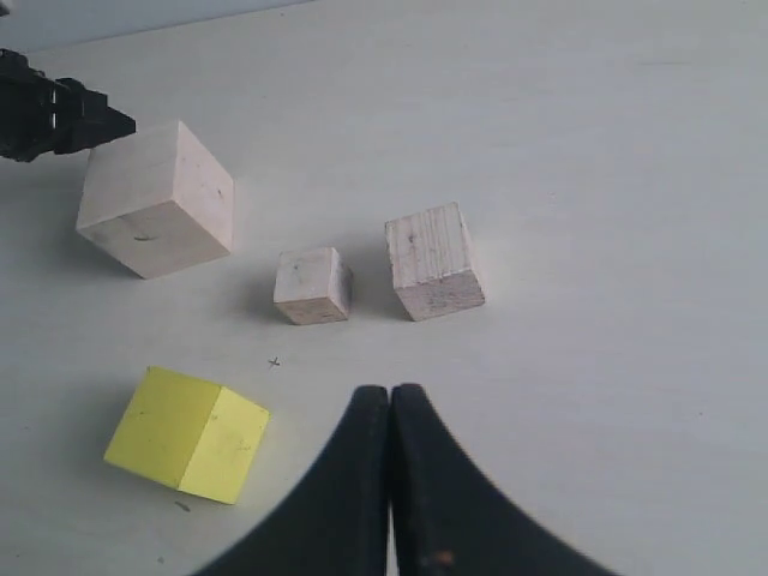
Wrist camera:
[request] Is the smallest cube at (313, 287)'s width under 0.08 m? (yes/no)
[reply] Yes
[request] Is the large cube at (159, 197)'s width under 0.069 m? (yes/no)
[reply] No
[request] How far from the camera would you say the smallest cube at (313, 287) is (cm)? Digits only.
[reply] 38.4
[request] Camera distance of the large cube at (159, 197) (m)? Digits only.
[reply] 0.414
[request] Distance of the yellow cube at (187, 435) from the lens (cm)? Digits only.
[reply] 33.8
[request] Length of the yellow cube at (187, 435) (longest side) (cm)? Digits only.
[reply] 8.2
